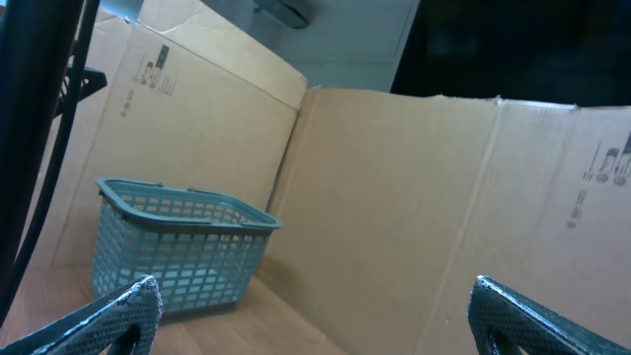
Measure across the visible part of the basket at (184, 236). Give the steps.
Real size ≈ 39.8 cm
Edge pixels: (97, 239), (258, 263)
Size in the image = sqrt((258 - 97)^2 + (263 - 239)^2) = 163 px
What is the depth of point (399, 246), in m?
0.858
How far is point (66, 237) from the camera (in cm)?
85.5
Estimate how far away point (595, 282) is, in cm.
57.7
